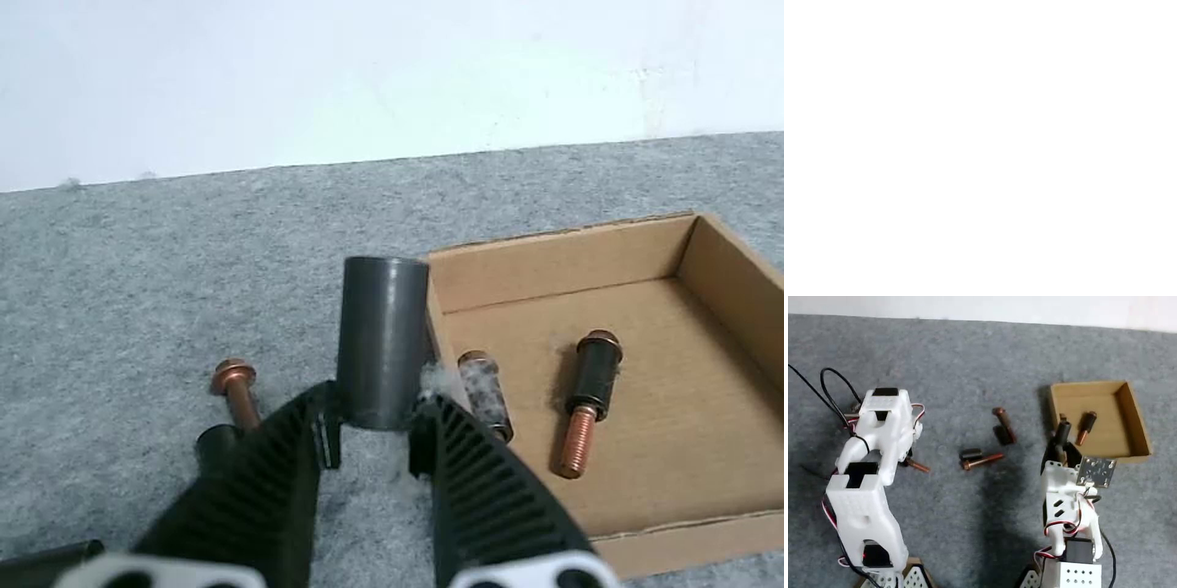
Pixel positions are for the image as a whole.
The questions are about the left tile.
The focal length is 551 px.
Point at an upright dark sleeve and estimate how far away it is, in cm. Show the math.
Pixel: (382, 337)
Edges: (376, 428), (389, 258)
Size in the image = √((389 − 376)² + (428 − 258)²) = 170 px
Actual size ≈ 3.7 cm
Depth = focal length × actual size / size in the image = 551 × 3.7 / 170 = 12.0 cm
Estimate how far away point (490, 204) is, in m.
0.383
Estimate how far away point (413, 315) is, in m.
0.123
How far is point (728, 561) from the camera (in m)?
0.192
